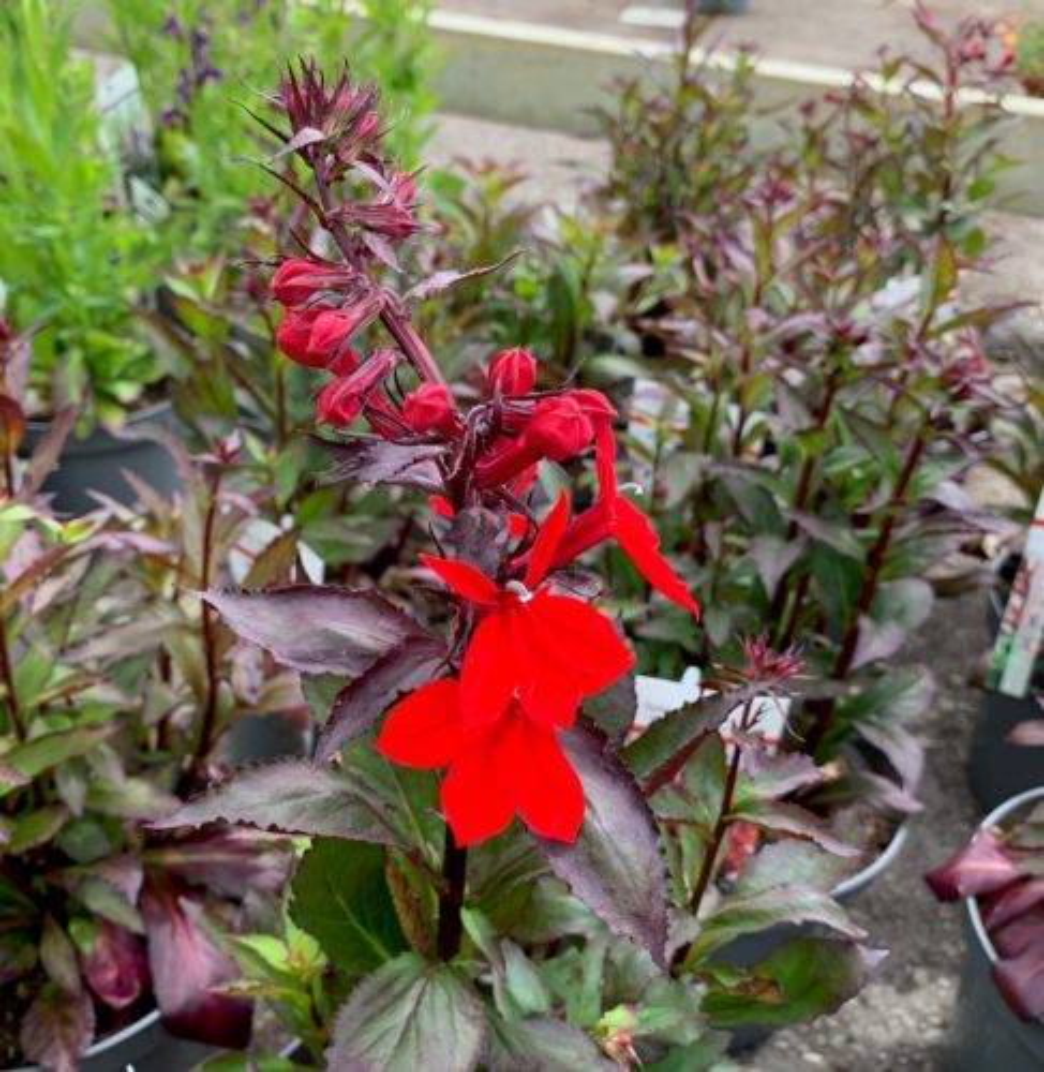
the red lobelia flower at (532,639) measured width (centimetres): 4
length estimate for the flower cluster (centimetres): 18
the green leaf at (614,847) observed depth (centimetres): 50
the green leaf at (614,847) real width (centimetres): 3
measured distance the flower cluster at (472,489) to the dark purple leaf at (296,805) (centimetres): 11
